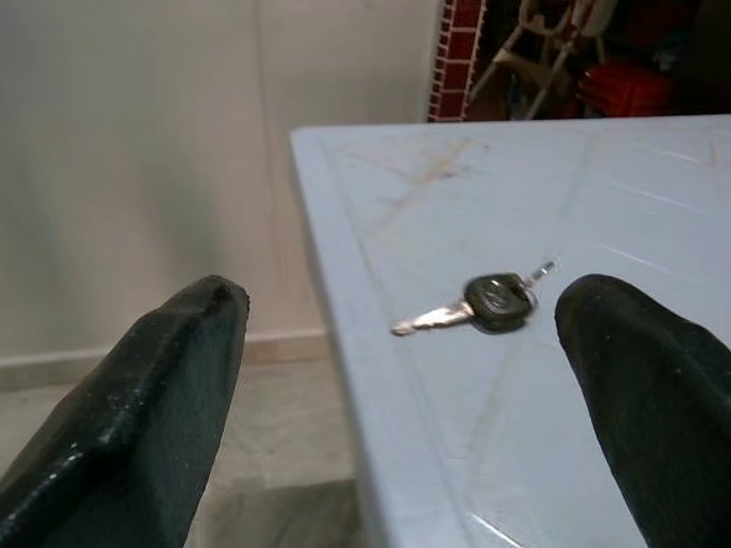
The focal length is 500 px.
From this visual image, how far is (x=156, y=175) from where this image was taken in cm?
88.2

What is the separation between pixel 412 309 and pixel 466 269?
0.182 ft

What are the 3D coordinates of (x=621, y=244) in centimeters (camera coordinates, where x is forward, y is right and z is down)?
(34.7, 17.7, -2.1)

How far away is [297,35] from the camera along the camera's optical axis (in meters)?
0.81

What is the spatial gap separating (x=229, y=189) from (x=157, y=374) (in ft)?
2.96

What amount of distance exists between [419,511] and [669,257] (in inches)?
10.12

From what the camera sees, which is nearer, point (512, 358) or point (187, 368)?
point (187, 368)

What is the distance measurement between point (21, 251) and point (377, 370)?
0.93m

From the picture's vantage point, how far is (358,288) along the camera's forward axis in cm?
29.2

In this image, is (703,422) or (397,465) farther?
(397,465)

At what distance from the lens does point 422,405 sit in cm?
22.5

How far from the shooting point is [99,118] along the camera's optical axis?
821 millimetres

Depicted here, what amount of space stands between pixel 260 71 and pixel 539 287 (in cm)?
68.9

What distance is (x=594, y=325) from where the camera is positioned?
90mm

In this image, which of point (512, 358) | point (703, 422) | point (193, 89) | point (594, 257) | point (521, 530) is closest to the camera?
point (703, 422)

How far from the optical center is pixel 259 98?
0.85 meters

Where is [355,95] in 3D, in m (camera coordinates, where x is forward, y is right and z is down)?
(0.877, -0.018, -0.312)

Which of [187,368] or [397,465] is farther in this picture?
[397,465]

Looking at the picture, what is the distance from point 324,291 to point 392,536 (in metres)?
0.14

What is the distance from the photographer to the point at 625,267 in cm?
32.2

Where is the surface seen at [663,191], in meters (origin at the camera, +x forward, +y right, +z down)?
(0.424, 0.252, -0.070)

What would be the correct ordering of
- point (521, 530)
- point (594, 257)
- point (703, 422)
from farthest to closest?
point (594, 257), point (521, 530), point (703, 422)

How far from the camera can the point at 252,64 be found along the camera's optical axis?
821mm
